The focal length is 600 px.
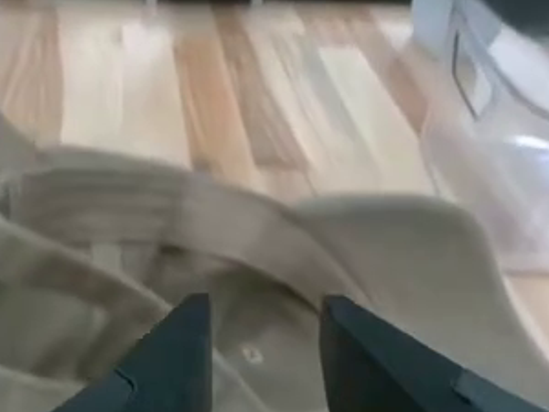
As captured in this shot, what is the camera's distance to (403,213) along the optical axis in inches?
11.39

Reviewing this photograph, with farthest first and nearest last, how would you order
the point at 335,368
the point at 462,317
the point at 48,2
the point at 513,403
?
the point at 48,2 → the point at 462,317 → the point at 335,368 → the point at 513,403

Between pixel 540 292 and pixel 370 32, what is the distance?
335 millimetres

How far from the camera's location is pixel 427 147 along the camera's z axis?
45.3 centimetres

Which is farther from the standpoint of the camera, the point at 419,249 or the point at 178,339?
the point at 419,249

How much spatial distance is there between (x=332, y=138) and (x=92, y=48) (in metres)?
0.221

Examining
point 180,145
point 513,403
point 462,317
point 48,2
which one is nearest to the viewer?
point 513,403

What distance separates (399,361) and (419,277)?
0.704 feet

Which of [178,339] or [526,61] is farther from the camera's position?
[526,61]

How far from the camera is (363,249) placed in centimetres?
28.2

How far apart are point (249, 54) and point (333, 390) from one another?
462 mm

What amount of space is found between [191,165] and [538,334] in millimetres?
225

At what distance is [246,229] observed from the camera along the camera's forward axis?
25.9 cm

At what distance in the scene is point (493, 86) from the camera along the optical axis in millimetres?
329

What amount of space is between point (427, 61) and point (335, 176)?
21.9 centimetres

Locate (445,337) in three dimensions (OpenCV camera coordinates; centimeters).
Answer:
(7.8, 6.1, 28.2)

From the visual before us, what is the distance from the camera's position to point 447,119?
48.9 cm

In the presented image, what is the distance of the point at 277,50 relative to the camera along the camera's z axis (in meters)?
0.541

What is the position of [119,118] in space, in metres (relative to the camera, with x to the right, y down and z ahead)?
(-0.112, -0.064, 0.423)

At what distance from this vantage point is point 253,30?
0.564 meters

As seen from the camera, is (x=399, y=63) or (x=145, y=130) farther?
(x=399, y=63)

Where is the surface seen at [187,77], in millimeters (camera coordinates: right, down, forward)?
(-72, -104, 481)

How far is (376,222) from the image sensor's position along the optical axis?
0.935ft
